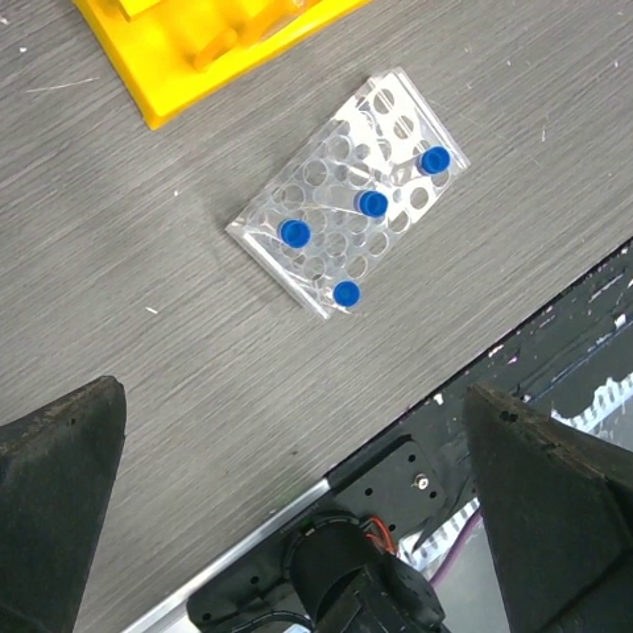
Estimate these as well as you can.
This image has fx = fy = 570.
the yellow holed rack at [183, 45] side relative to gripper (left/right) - Left.
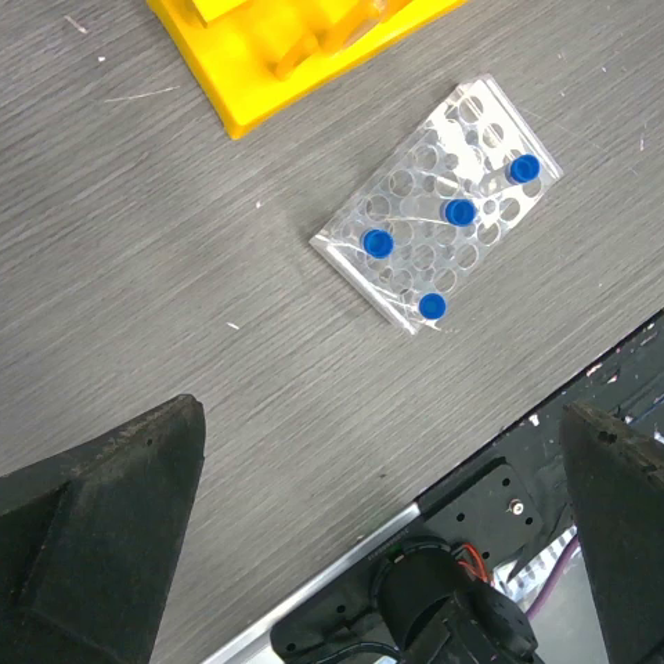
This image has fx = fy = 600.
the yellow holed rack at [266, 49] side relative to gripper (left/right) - Left.
